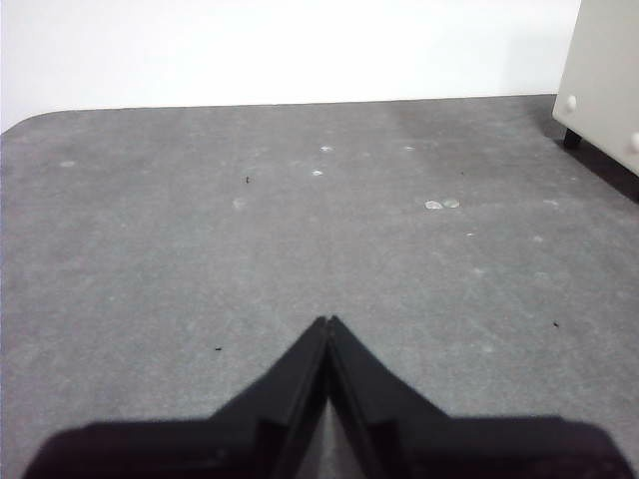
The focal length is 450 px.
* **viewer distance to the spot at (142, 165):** 524 millimetres
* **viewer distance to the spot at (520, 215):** 421 millimetres
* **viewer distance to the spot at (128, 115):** 683 millimetres
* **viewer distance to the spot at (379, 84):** 722 millimetres
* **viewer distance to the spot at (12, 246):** 384 millimetres
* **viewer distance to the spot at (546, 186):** 470 millimetres
